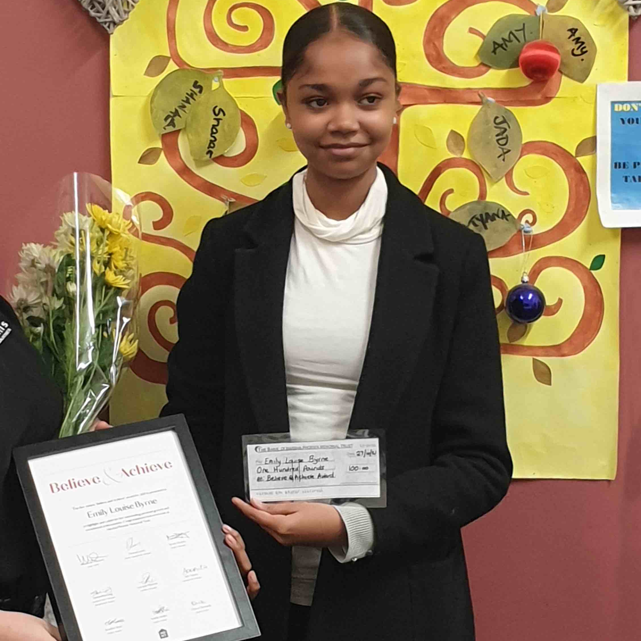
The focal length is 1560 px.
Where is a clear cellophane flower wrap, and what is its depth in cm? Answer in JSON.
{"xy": [83, 296], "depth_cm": 229.6}
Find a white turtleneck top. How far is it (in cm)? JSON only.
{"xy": [328, 343], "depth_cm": 225.2}
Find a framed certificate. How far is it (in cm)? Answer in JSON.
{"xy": [133, 545], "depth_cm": 210.7}
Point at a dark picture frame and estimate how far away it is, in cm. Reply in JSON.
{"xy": [57, 571], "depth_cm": 207.4}
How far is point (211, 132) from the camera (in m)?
2.595
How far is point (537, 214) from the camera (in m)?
2.603
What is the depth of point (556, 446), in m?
2.624
